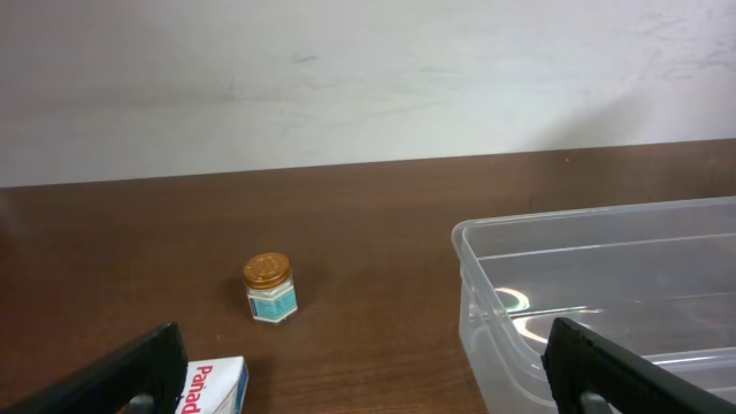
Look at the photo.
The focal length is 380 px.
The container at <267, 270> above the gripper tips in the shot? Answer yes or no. yes
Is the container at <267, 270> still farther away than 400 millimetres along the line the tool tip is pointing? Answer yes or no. no
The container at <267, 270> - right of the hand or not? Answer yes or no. no
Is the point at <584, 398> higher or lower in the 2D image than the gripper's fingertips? lower
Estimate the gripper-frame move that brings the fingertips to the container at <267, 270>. left: 84 millimetres, down: 110 millimetres, forward: 183 millimetres
